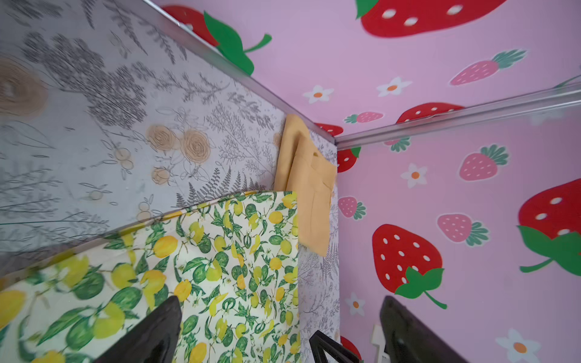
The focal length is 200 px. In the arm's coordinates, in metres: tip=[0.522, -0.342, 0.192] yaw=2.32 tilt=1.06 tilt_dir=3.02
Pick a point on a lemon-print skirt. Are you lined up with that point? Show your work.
Lemon-print skirt: pixel (215, 253)
Spot straight below the gripper: (138, 259)
Offset right in the image ≈ 0.085 m
Offset up in the image ≈ -0.007 m (as if seen from straight overhead; perspective puts the point's pixel above the landing spot)
Image right, in the arm's axes = (cos(yaw), sin(yaw)) = (cos(2.32), sin(2.32)) = (-0.681, 0.732)
Image up, in the arm's axes = (-sin(yaw), cos(yaw)) = (-0.732, -0.681)
Move = offset right × image right + offset up × image up = 0.085 × (-0.681, 0.732) + (-0.007) × (-0.732, -0.681) = (-0.053, 0.067) m
Goal = tip + move = (0.522, -0.342) + (-0.053, 0.067) = (0.469, -0.275) m
Length of the move = √((-0.053)² + 0.067²) = 0.085 m
Lined up (within 0.02 m)? 0.085 ≥ 0.02, so no
